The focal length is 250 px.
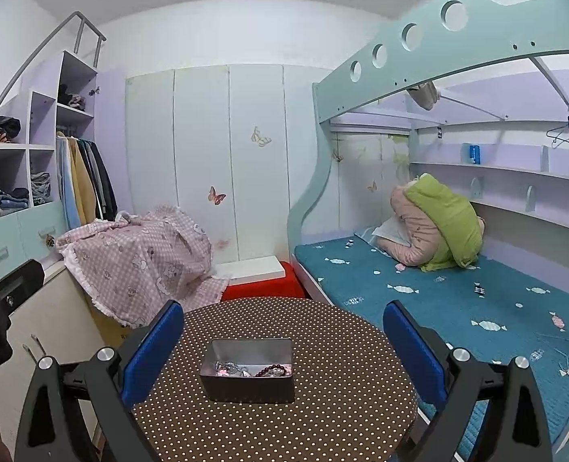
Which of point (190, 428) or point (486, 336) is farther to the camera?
point (486, 336)

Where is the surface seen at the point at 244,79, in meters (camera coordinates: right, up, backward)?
(-0.281, 1.083, -1.527)

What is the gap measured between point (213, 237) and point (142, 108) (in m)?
1.090

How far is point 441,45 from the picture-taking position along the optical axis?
0.519 metres

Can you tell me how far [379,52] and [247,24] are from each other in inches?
45.69

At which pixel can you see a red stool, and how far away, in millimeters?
(263,285), 1531 millimeters

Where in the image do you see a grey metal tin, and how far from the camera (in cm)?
[249,370], 40.4 cm

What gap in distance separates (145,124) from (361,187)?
169.9 centimetres

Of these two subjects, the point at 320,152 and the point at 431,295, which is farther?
the point at 320,152

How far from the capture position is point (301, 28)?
4.956ft

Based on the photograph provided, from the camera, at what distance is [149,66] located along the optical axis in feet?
4.348

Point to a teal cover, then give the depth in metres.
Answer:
(465,305), 0.896 metres

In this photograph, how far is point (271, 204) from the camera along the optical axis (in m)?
1.791

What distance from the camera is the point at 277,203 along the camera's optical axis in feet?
5.909

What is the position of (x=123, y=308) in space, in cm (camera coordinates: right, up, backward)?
(-73.6, -35.4, -93.4)

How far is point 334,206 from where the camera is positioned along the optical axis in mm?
1894

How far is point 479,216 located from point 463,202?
0.665 ft

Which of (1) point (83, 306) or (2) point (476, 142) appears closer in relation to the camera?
(1) point (83, 306)

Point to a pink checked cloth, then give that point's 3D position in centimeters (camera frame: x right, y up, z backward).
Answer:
(138, 260), at (-61.6, -12.5, -91.7)

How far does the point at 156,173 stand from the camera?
153.8 centimetres

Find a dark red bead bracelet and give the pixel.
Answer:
[270,369]

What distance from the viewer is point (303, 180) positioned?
5.910 ft

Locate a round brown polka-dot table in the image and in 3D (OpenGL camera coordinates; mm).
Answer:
[275,434], at (-12, -288, -266)
